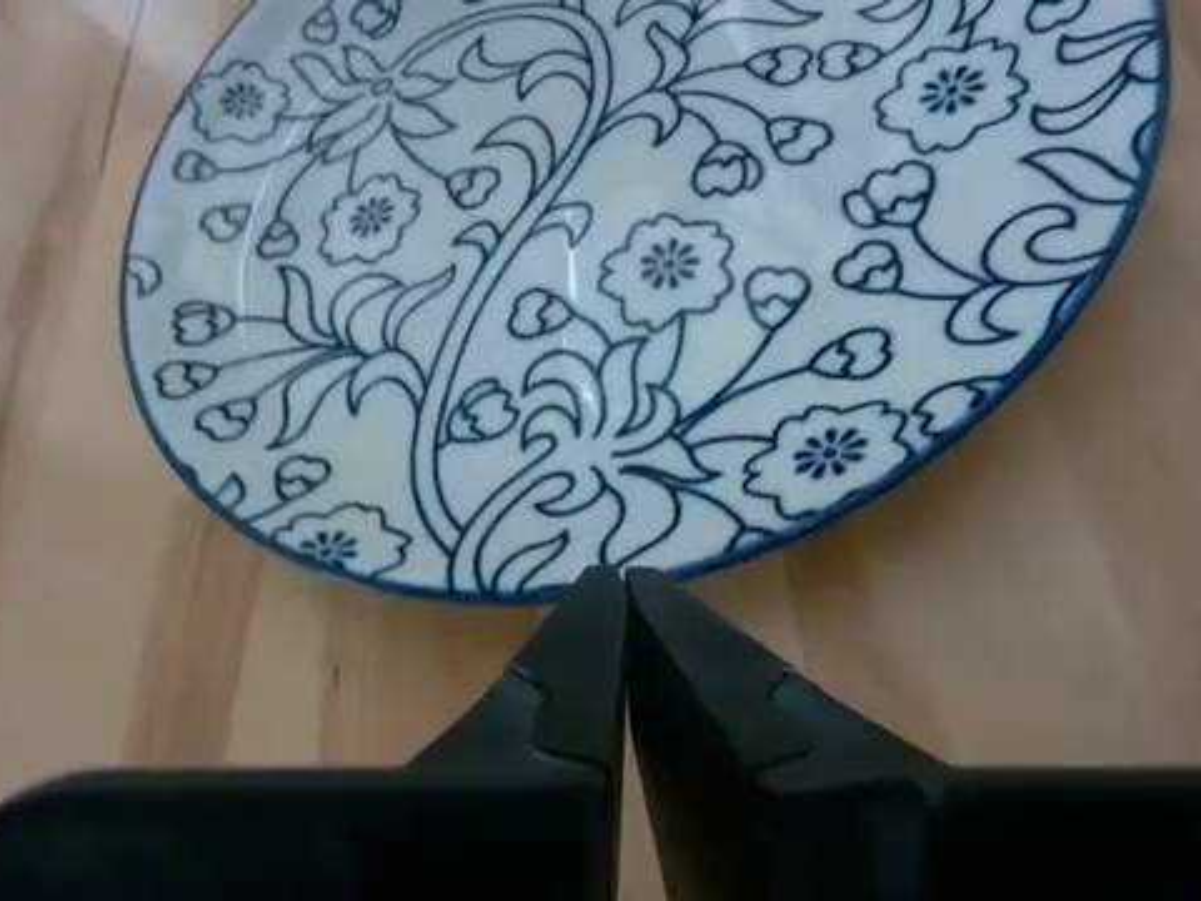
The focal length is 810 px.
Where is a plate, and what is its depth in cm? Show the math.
Pixel: (601, 271)
Edges: (123, 301), (1087, 301)
Size in the image = 1087 - 123 = 964 px
Real size: about 19.0 cm
Depth = focal length * real size / size in the image = 810 * 19.0 / 964 = 16.0 cm
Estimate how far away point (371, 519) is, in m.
0.149
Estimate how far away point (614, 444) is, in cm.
14.5
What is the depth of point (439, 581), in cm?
13.8
